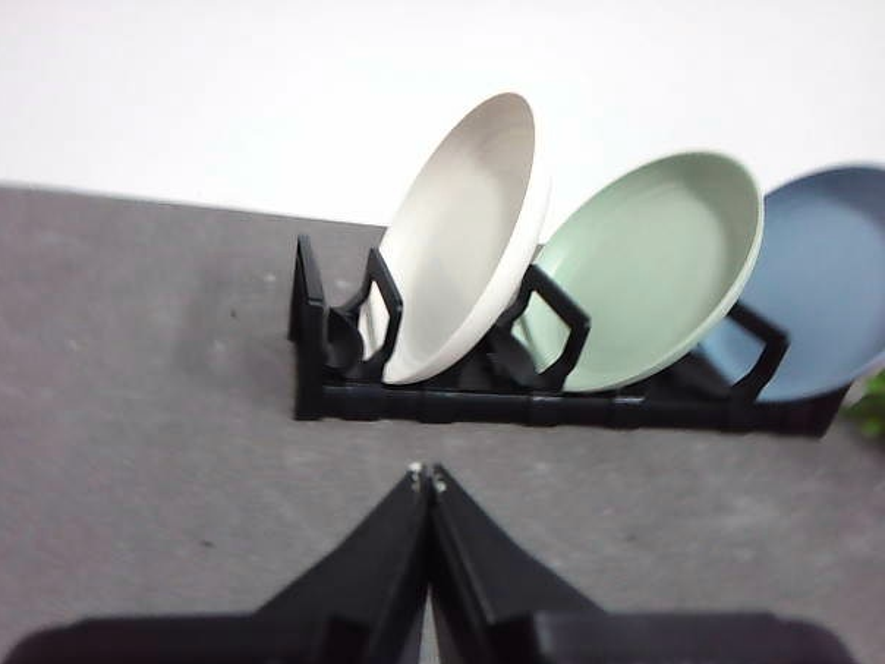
The fingertips would draw level with the black rack divider after a forward move of 32.1 centimeters.
The black rack divider lies to the gripper's right.
